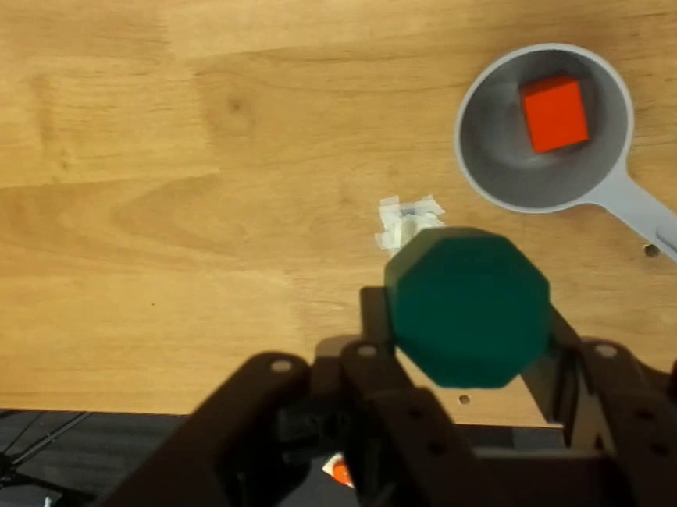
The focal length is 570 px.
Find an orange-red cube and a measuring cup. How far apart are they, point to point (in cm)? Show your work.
Orange-red cube: pixel (550, 95), depth: about 30.2 cm
Measuring cup: pixel (536, 183), depth: about 33.2 cm
Offset across the image: about 4.3 cm
Depth offset = 33.2 - 30.2 = 3.0 cm
Total distance = sqrt(offset across the image^2 + depth offset^2) = sqrt(4.3^2 + 3.0^2) = 5.2 cm
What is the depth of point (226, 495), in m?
0.089
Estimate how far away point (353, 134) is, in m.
0.368
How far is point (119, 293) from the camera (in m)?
0.461
